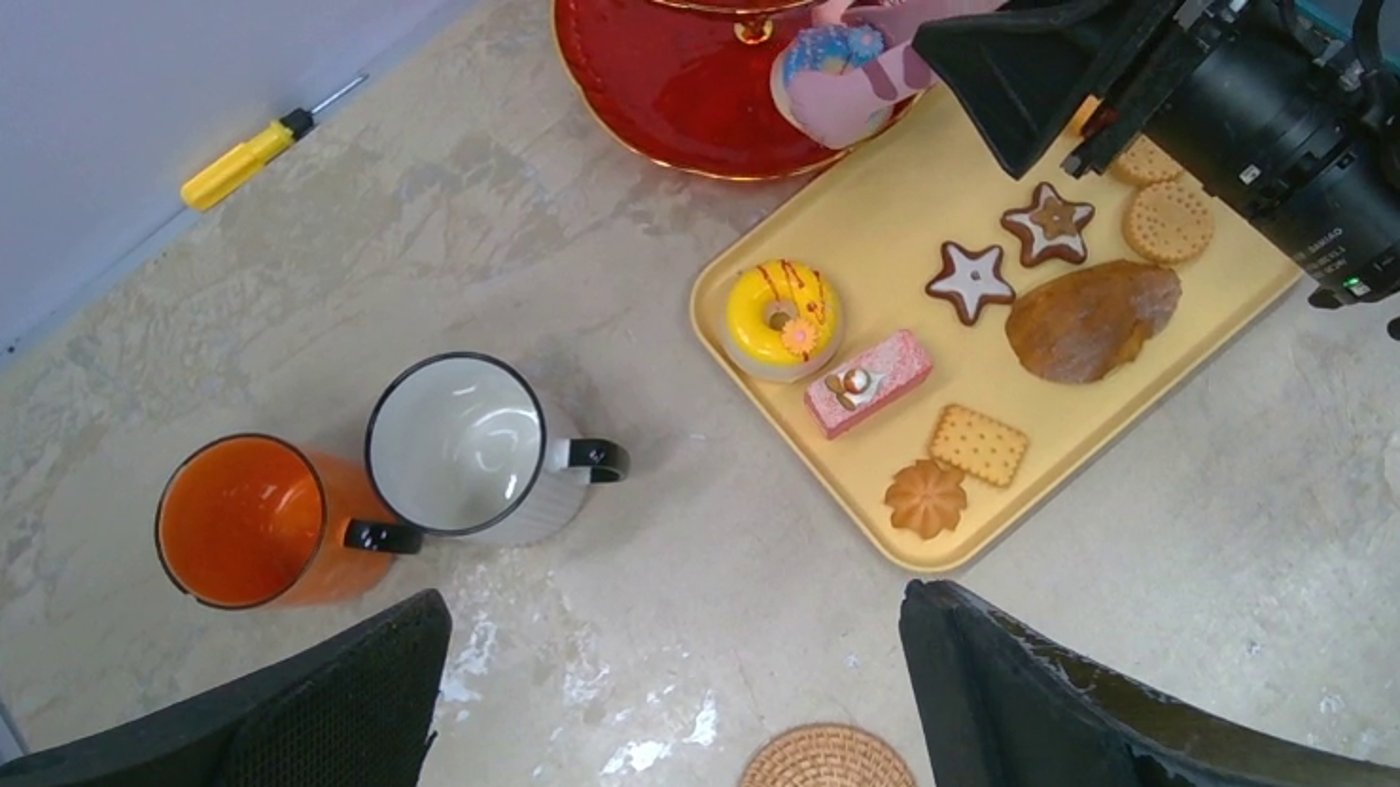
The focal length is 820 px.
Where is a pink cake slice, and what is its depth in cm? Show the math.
Pixel: (893, 364)
Edge pixels: (813, 416), (921, 346)
Span in the image = √((921 − 813)² + (416 − 346)²) = 129 px
True span ≈ 6.8 cm
Depth = focal length × true span / span in the image = 820 × 6.8 / 129 = 43.2 cm
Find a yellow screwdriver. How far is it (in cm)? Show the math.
Pixel: (265, 146)
Edge pixels: (186, 204), (362, 74)
Span in the image = √((362 − 186)² + (204 − 74)²) = 219 px
True span ≈ 14.4 cm
Depth = focal length × true span / span in the image = 820 × 14.4 / 219 = 53.9 cm
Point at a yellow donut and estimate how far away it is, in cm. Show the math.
Pixel: (782, 313)
Edge pixels: (781, 379), (788, 260)
Span in the image = √((788 − 781)² + (379 − 260)²) = 119 px
True span ≈ 6.6 cm
Depth = focal length × true span / span in the image = 820 × 6.6 / 119 = 45.5 cm
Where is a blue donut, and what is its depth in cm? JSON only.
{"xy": [850, 46], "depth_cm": 39.9}
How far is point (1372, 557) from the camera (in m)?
0.428
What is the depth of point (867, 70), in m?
0.395
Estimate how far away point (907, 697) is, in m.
0.437
